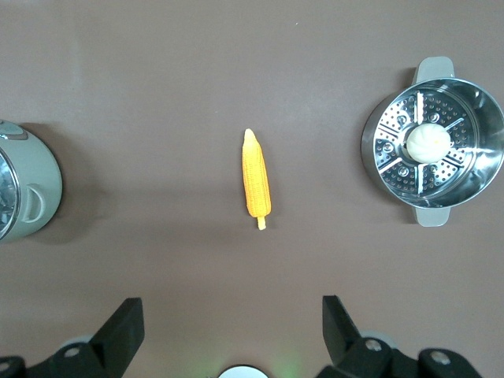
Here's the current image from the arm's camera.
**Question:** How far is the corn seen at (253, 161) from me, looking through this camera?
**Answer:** 61.0cm

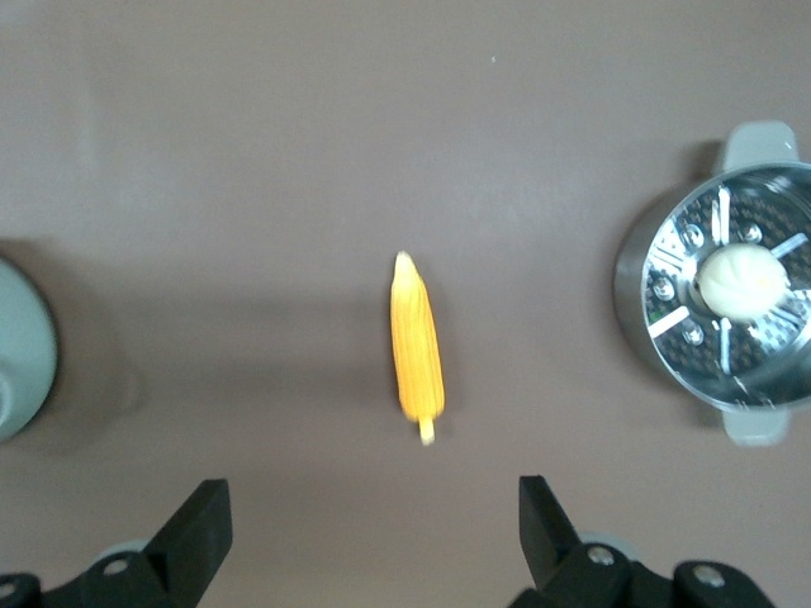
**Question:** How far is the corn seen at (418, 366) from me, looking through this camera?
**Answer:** 52.3cm

